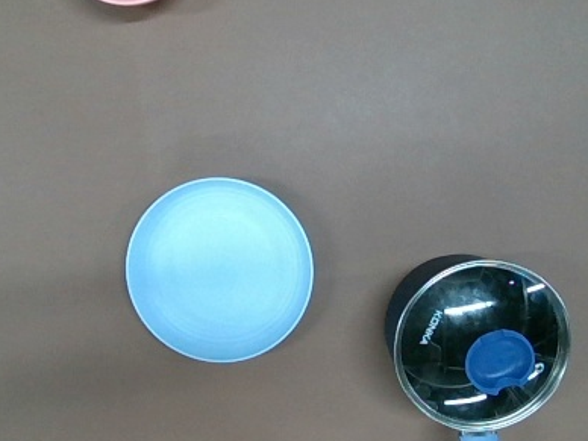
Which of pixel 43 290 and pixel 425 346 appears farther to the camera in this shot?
pixel 43 290

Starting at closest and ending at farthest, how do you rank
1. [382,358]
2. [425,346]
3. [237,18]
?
[425,346] → [237,18] → [382,358]

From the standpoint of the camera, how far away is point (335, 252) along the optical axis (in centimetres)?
64.5

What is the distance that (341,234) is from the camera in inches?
25.33

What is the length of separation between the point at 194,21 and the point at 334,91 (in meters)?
0.162

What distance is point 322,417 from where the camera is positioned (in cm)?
66.2

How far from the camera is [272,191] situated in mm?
637

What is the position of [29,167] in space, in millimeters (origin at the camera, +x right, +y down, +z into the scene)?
(-287, -57, 626)

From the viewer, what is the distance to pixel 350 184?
638 millimetres

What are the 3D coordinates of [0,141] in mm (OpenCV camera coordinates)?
(-317, -85, 623)

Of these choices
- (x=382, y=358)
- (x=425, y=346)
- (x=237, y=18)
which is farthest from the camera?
(x=382, y=358)

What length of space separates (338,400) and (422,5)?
43.5cm

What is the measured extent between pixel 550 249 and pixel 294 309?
0.287 metres

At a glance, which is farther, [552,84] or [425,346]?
[552,84]

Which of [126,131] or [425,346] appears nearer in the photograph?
[425,346]

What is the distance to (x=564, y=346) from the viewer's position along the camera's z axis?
58.8 centimetres

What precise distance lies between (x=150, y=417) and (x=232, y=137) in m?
0.333

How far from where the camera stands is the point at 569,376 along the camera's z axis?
0.665 meters

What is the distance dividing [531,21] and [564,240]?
0.232 metres

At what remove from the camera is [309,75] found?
62.6 cm

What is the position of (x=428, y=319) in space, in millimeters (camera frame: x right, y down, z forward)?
(129, 96, 568)

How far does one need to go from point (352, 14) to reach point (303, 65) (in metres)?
0.071

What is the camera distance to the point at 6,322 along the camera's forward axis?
64.1 centimetres
